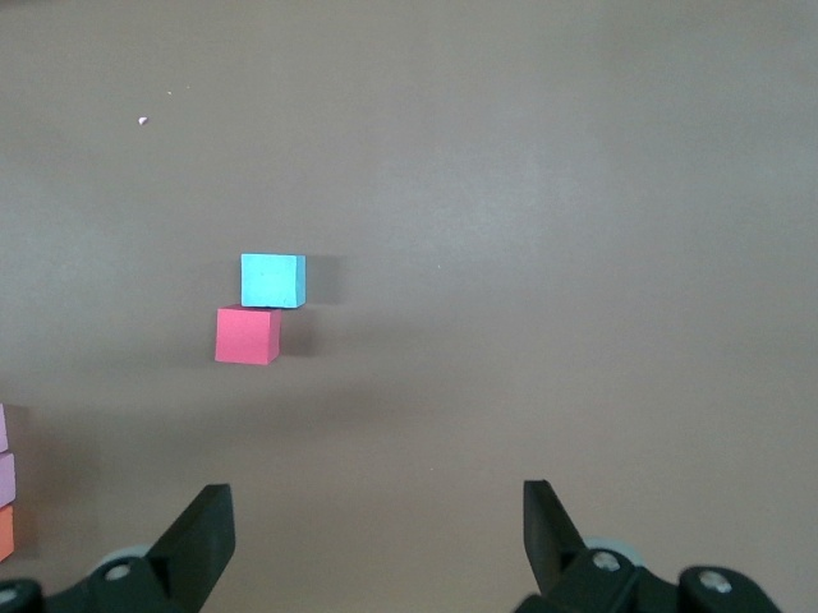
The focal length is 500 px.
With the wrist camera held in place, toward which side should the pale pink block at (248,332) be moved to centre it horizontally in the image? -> right
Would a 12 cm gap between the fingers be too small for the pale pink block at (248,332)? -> No.
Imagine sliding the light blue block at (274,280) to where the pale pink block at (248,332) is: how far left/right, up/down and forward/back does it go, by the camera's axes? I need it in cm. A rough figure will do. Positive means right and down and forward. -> [-3, 6, 0]
